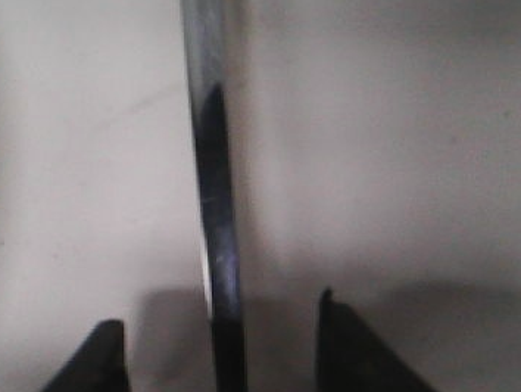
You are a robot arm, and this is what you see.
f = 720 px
I can touch the handle at (205, 98) with my fingertips by moving 0.4 centimeters left, 3.7 centimeters up and 2.9 centimeters forward.
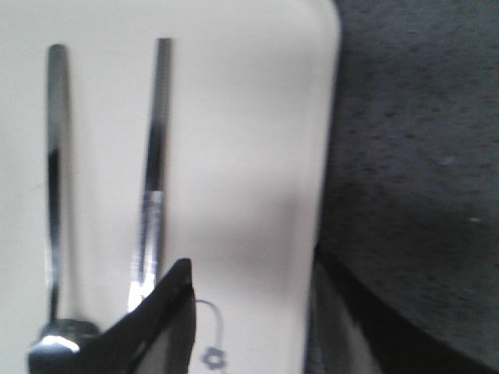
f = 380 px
I can touch the fork at (54, 171) with my fingertips by moving 9.9 centimeters left, 0.7 centimeters up and 8.2 centimeters forward.
